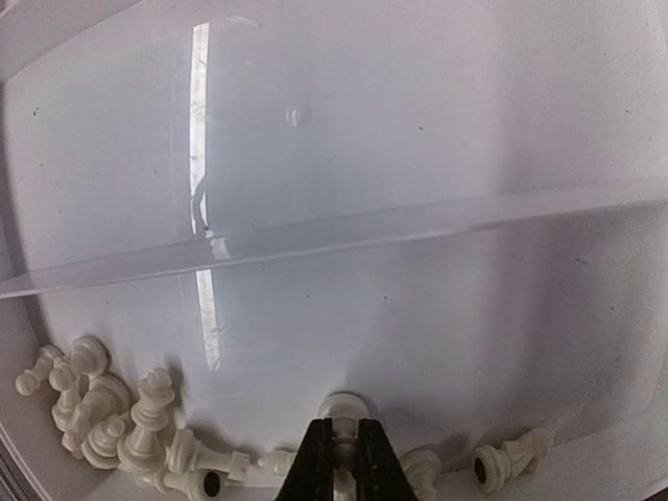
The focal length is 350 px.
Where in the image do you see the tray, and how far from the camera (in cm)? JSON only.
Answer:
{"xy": [418, 125], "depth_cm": 8.5}

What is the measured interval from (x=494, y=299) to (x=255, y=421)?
0.09m

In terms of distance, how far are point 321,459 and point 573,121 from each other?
111 mm

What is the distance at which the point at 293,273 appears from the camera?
0.10 metres

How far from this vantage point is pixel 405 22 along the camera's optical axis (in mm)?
78

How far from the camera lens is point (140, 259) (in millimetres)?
96

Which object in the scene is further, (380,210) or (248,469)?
(248,469)

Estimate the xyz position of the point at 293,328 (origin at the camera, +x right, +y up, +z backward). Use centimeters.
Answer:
(-1.3, -2.3, -9.9)

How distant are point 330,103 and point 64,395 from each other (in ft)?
0.47

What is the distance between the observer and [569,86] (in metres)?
0.08

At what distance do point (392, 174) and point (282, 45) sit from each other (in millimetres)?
45

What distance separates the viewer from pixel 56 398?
0.355 ft

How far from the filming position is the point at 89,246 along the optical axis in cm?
9.7

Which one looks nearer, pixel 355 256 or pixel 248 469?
pixel 355 256

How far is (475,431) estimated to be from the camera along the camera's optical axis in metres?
0.10

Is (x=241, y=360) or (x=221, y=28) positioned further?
(x=241, y=360)

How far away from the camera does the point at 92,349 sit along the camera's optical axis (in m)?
0.10

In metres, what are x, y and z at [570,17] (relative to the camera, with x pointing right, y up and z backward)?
(0.069, 0.068, -0.074)
